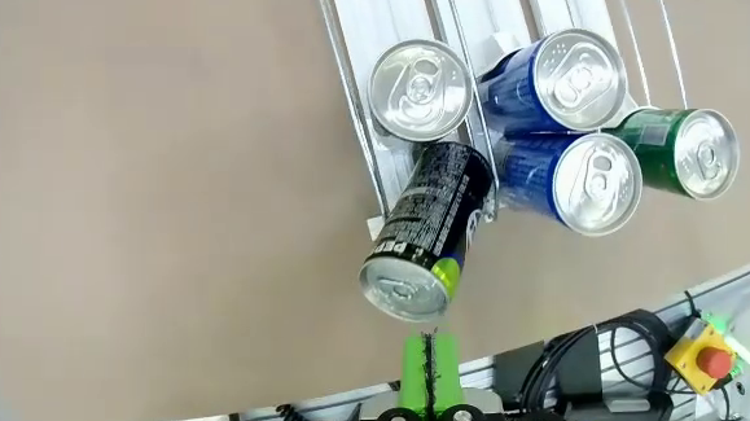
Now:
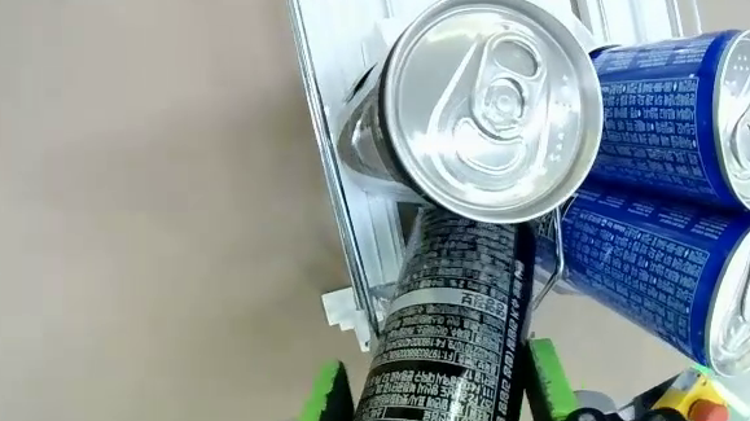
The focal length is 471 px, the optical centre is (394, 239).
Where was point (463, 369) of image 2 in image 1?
[420, 219]
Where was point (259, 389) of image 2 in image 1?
[323, 289]
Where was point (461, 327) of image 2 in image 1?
[422, 202]
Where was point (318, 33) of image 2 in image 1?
[354, 55]
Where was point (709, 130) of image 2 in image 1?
[534, 89]
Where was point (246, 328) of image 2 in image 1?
[315, 245]
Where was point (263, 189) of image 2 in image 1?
[325, 154]
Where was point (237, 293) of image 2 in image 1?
[310, 221]
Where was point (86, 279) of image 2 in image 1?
[208, 215]
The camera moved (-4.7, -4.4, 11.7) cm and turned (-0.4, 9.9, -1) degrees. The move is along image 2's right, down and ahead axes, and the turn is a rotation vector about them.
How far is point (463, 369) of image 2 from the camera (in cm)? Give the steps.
In image 1: (420, 219)
Lens distortion: small
Corrected for the turn = (420, 219) rotated by (0.4, -9.9, 1) degrees = (339, 215)
Disparity in y = 215 - 369 = -154 px
Pixels from centre = 215 - 239 = -24 px
Depth = (focal length × move down - pixels from centre × move ahead) / disparity = (471 × (-4.4) - (-24) × 11.7) / (-154) = (-2072.4 - (-280.8)) / (-154) = -1791.6 / (-154) = 11.6 cm
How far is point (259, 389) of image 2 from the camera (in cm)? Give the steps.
In image 1: (323, 289)
Lens distortion: too large to triangulate
Estimated depth ≈ 23.5 cm
